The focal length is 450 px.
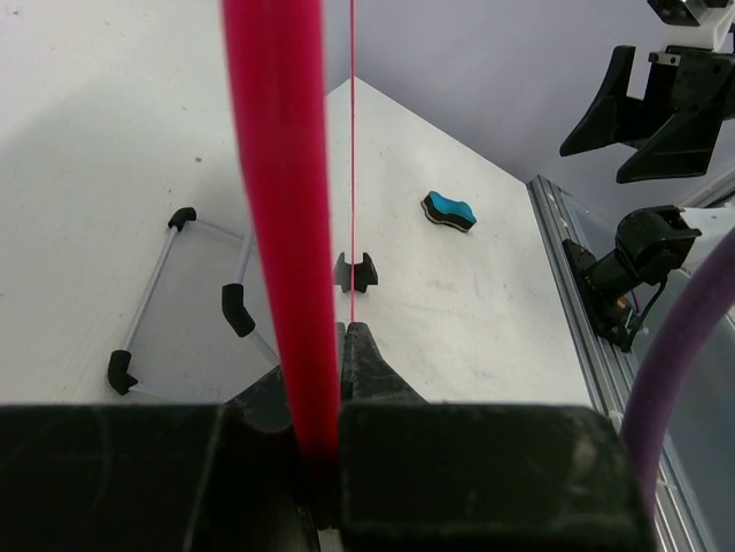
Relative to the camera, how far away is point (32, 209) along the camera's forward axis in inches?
11.64

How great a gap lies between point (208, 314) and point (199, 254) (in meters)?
0.054

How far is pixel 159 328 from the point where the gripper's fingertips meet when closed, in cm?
18.9

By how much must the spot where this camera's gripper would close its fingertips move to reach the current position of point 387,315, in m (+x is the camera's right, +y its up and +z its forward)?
(0.032, -0.016, 0.264)

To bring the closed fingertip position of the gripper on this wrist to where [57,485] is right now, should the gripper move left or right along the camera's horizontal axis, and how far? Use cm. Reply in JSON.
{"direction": "left", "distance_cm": 1.6}

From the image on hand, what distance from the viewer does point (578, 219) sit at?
0.865 m

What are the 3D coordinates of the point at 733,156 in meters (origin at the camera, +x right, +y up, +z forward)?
(0.693, 0.228, 0.825)

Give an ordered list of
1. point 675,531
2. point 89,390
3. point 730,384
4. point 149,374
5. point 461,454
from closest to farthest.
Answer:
point 461,454
point 89,390
point 149,374
point 675,531
point 730,384

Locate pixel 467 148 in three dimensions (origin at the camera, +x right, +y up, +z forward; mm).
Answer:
(190, 228, 784)

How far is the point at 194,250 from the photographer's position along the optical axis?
344 millimetres

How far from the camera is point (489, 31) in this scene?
71.3cm

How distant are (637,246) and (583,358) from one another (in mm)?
173

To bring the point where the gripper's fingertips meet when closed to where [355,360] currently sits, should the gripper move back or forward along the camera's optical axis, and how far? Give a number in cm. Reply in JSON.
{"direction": "back", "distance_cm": 4.4}

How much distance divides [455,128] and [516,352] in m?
0.494

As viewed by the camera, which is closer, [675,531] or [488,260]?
[675,531]

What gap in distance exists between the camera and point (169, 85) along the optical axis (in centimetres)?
45.5

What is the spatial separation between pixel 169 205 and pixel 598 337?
22.03 inches

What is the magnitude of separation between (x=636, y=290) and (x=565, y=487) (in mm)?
866

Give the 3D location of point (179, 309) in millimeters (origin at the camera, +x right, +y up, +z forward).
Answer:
(-122, -20, 307)

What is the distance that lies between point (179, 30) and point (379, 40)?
331mm

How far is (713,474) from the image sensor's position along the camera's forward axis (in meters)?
0.547

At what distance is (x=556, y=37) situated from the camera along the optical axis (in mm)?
712

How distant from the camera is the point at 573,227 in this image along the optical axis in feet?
2.683

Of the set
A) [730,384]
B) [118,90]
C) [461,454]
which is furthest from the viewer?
[730,384]

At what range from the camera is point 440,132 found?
764mm

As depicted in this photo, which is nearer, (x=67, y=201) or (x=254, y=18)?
(x=254, y=18)

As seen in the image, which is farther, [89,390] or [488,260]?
[488,260]
